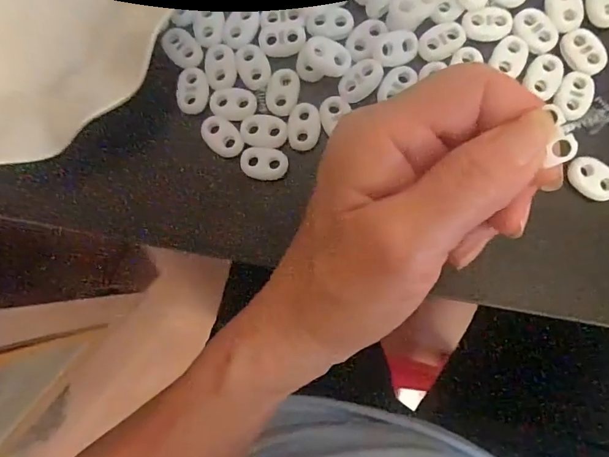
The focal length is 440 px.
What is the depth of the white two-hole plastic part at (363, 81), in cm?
20.7
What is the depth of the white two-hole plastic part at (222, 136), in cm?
21.2
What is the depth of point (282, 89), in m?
0.209
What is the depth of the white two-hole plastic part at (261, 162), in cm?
21.2
